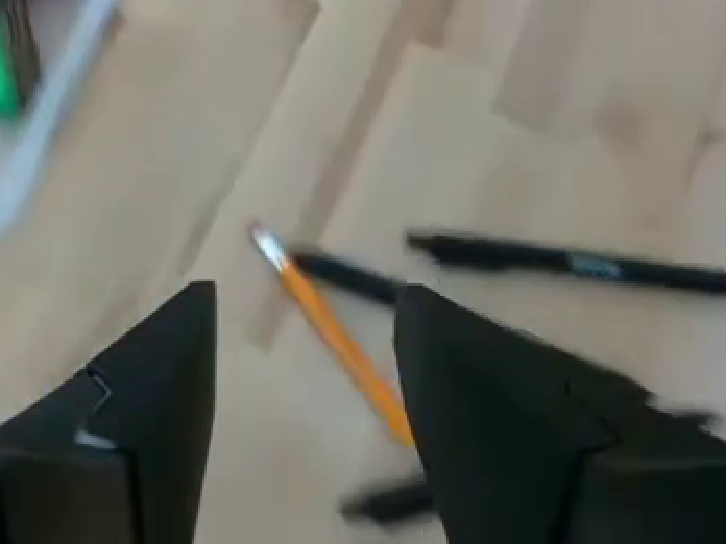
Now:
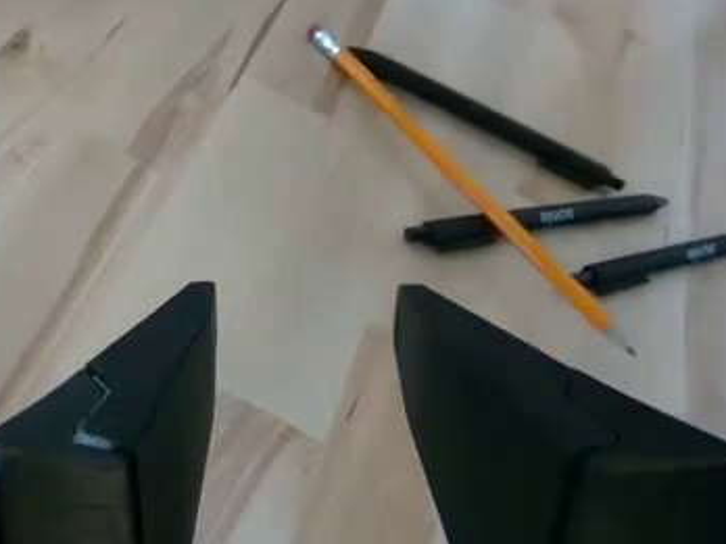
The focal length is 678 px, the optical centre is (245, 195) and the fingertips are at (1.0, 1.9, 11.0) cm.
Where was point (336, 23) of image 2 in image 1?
[287, 214]
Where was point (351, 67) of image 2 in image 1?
[294, 282]
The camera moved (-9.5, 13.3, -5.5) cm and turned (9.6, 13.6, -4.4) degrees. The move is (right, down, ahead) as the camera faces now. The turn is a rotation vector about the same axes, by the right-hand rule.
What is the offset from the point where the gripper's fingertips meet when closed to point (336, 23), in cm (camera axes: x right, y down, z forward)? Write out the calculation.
In image 1: (287, 214)
Lens distortion: small
Without the rotation = (287, 214) rotated by (-9.6, -13.6, 4.4) degrees = (118, 328)
Parallax in y = 328 - 23 = 305 px
Pixels from centre = 328 - 195 = 133 px
Depth = (focal length * move down - pixels from centre * move ahead) / parallax = (678 * 13.3 - 133 * (-5.5)) / 305 = (9017.4 - (-731.5)) / 305 = 9748.9 / 305 = 32.0 cm
Right of the camera = (x - centre x) * depth / focal length = (336 - 245) * 32.0 / 678 = 4.3 cm
Down from the camera = (y - centre y) * depth / focal length = (23 - 195) * 32.0 / 678 = -8.1 cm
Offset = (right, down, depth) - fingertips = (4.3, -8.1, 32.0) - (1.0, 1.9, 11.0) = (3.3, -10.0, 21.0) cm
Between the fingers? no
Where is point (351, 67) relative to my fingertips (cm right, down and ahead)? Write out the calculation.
In image 1: (294, 282)
Lens distortion: small
Without the rotation = (294, 282) rotated by (-9.6, -13.6, 4.4) degrees = (119, 401)
Parallax in y = 401 - 67 = 334 px
Pixels from centre = 401 - 195 = 206 px
Depth = (focal length * move down - pixels from centre * move ahead) / parallax = (678 * 13.3 - 206 * (-5.5)) / 334 = (9017.4 - (-1133)) / 334 = 10150.4 / 334 = 30.4 cm
Right of the camera = (x - centre x) * depth / focal length = (351 - 245) * 30.4 / 678 = 4.8 cm
Down from the camera = (y - centre y) * depth / focal length = (67 - 195) * 30.4 / 678 = -5.7 cm
Offset = (right, down, depth) - fingertips = (4.8, -5.7, 30.4) - (1.0, 1.9, 11.0) = (3.8, -7.6, 19.4) cm
Between the fingers? no
